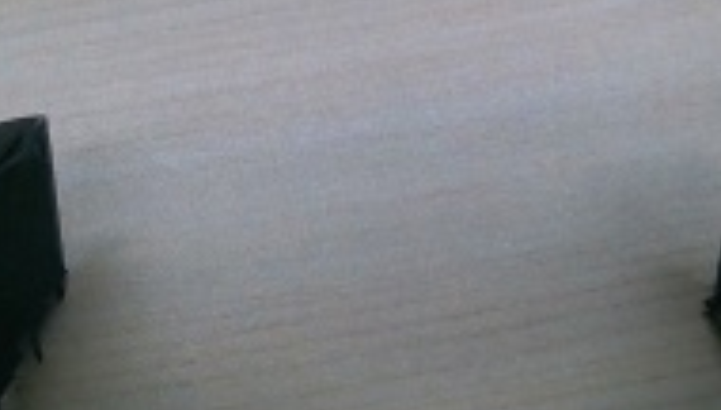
Work out how far the point at 81,180 is from the camera's viewpoint.
0.111 m.
Under 0.069 m from the camera, the point at 453,263? Write 1 for yes and 0 for no.
0
distance from the point at 696,298 to the point at 20,20?
0.102 m.
Tell me how far into the scene the point at 180,168 sits, measured from the camera.
0.111 m.
How far back from the lens is the point at 696,298?
0.107 m.
From where this photo was taken, how far away is the point at 20,20?
0.119 m.
